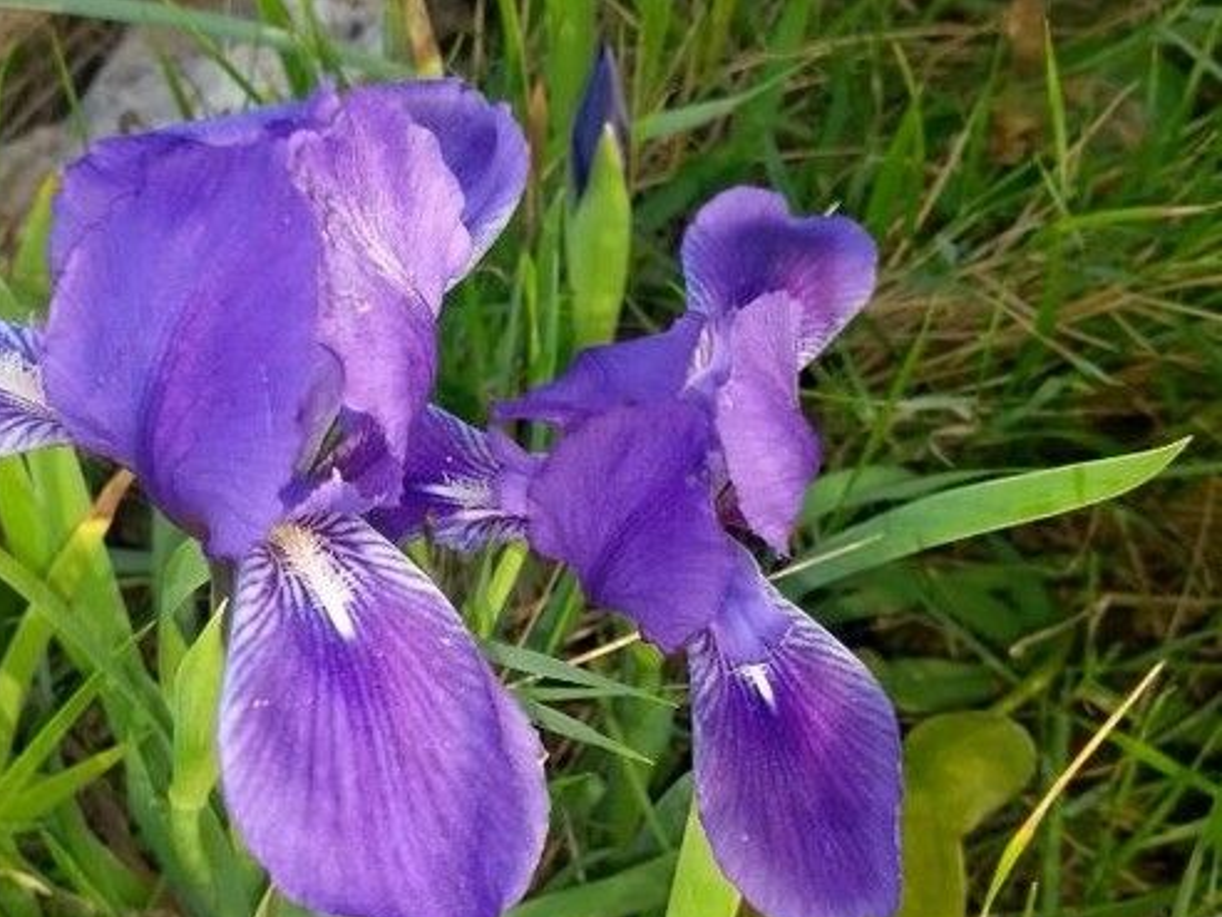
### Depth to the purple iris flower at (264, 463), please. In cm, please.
30.0

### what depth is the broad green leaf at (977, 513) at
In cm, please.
35.3

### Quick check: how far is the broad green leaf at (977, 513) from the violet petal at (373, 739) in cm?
8.8

